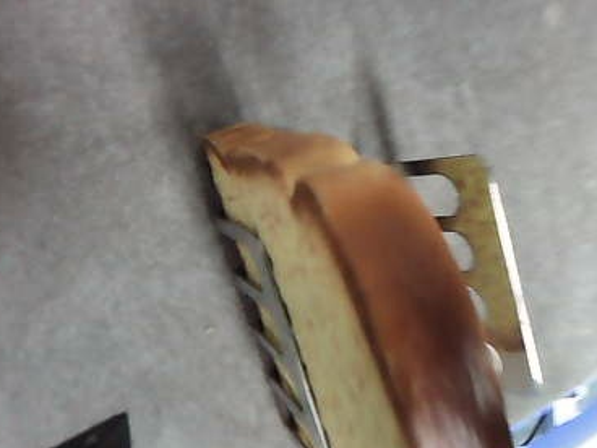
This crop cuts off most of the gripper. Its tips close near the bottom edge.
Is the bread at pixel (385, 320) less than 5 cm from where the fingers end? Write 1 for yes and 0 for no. 1
